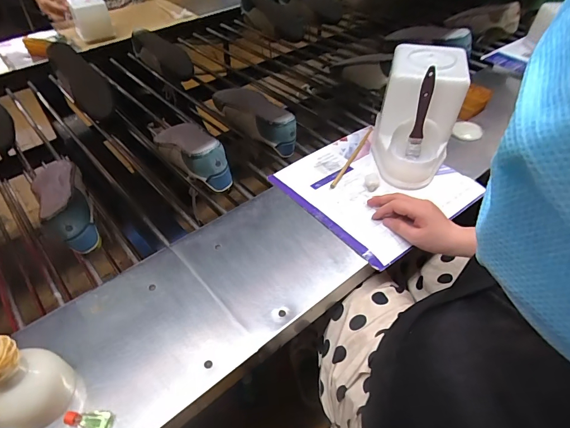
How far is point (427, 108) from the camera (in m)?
0.612
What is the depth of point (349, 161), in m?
0.730
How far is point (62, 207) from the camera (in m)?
0.609
